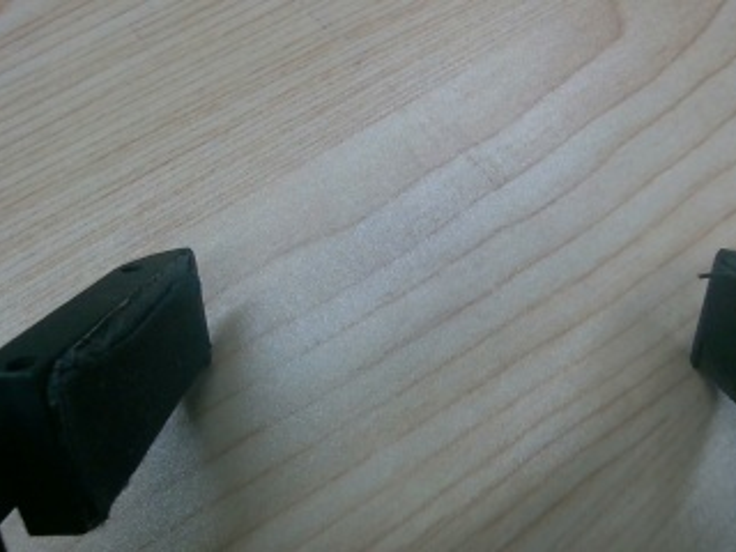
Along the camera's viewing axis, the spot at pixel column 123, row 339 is 0.067 meters out.
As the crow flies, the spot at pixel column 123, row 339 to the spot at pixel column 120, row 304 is 0.005 meters.
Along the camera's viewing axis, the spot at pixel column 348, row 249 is 0.105 meters out.
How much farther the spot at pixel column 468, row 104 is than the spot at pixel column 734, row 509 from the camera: 0.037 meters.
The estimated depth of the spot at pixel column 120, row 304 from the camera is 0.069 meters.
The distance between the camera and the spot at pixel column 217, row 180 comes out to 0.114 meters.
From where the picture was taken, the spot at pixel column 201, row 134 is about 0.119 meters away.
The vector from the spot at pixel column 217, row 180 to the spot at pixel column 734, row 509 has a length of 0.119 meters.
